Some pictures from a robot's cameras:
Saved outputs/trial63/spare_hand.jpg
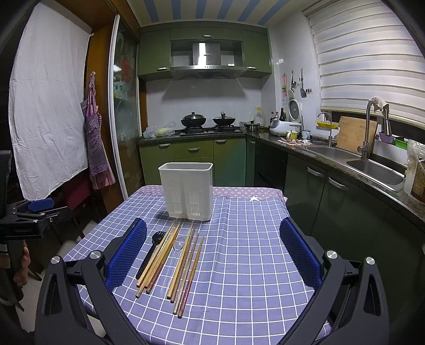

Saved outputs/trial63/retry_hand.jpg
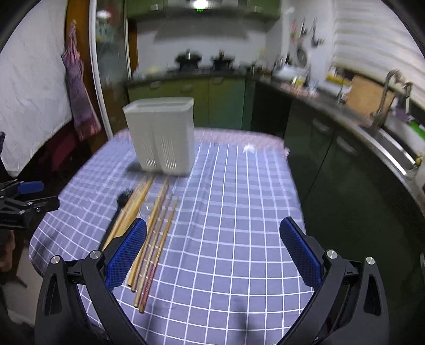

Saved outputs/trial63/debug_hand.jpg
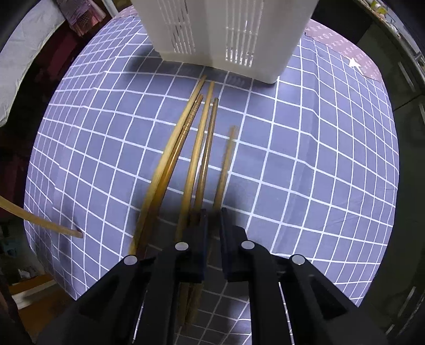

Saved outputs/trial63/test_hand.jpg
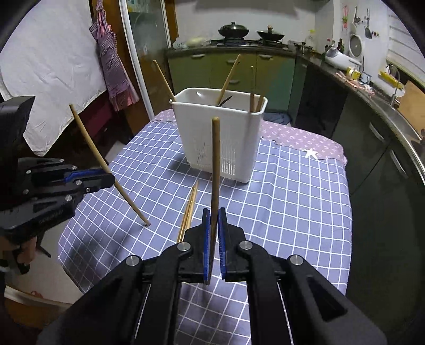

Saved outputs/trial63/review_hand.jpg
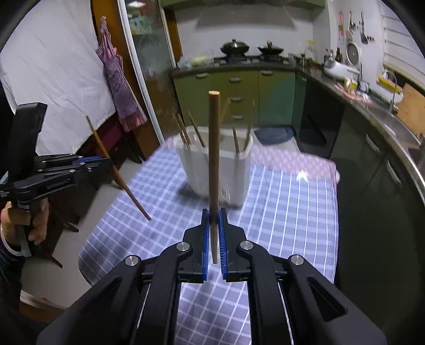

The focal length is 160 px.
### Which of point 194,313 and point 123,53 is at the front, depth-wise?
point 194,313

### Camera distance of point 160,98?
Looks like 132 cm.

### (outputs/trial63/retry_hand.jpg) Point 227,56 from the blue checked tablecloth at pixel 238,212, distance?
That's roughly 183 cm.

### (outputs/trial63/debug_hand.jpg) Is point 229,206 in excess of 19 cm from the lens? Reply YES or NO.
NO.

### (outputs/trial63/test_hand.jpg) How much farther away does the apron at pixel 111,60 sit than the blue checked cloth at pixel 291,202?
About 49 cm further away.

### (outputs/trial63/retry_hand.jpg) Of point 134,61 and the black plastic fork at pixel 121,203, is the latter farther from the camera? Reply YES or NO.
NO.

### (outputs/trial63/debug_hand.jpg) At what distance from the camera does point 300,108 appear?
Point 300,108 sits about 13 cm away.

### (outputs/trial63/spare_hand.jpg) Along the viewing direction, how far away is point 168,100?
Somewhere near 210 cm.

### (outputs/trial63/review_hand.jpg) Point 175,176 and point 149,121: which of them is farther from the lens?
That's point 149,121.

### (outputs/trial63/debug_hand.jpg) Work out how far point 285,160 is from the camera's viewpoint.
About 13 cm.

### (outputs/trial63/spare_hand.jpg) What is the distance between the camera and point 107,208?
142 cm.

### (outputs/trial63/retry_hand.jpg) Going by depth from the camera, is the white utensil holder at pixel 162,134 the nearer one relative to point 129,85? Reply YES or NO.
YES.

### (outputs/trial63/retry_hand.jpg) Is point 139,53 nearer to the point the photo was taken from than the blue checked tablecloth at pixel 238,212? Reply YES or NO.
NO.

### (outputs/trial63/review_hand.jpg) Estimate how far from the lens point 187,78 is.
The camera is 145 cm from point 187,78.

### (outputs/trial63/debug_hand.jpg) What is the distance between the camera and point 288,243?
Around 12 cm.

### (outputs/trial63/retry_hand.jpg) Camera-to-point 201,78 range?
147 cm.

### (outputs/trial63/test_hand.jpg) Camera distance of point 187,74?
Maybe 143 cm.

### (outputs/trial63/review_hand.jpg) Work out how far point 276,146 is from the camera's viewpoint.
161 cm from the camera.

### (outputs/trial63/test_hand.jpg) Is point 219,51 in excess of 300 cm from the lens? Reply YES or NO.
NO.

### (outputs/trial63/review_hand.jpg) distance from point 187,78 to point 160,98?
Straight line: 39 cm.

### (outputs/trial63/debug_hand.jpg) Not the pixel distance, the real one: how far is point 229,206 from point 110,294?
I get 11 cm.

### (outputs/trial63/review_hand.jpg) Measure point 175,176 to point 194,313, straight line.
Just about 36 cm.

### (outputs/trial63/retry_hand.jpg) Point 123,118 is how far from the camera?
Close to 142 cm.

